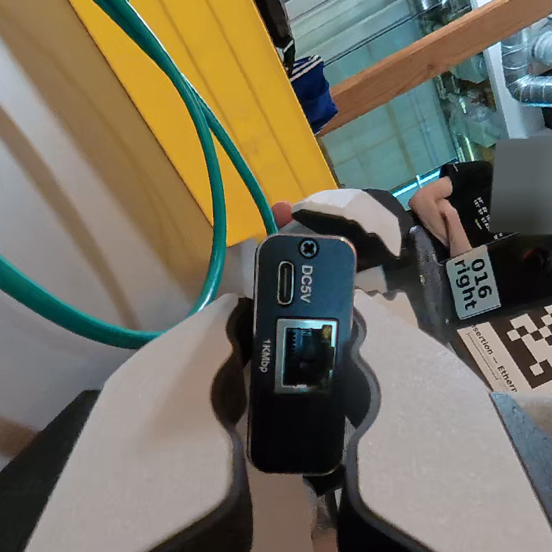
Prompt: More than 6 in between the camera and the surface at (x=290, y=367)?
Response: No

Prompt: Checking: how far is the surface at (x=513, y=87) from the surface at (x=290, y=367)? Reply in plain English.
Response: Close to 178.9 in.

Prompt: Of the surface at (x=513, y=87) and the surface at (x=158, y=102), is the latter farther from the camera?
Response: No

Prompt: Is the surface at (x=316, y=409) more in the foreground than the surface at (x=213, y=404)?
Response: No

